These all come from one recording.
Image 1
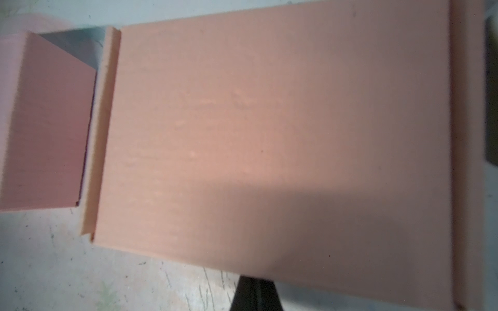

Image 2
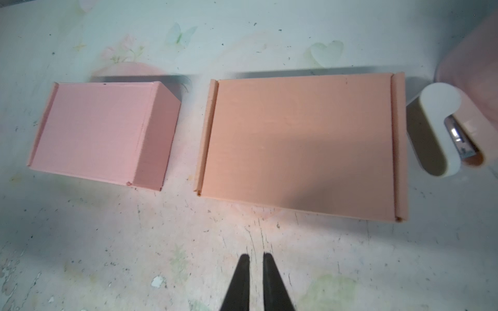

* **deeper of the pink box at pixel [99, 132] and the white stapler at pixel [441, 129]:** The pink box.
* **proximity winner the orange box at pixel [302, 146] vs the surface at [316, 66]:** The orange box at pixel [302, 146].
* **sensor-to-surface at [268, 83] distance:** 154 millimetres.
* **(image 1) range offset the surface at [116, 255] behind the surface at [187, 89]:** 45 millimetres.
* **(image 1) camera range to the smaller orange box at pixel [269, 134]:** 75 millimetres.
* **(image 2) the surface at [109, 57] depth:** 272 millimetres.
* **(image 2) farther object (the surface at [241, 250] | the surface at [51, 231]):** The surface at [51, 231].
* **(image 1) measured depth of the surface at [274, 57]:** 78 millimetres.
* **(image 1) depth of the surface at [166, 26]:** 91 millimetres.
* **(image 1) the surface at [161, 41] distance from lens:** 90 millimetres.
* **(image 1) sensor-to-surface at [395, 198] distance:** 61 millimetres.
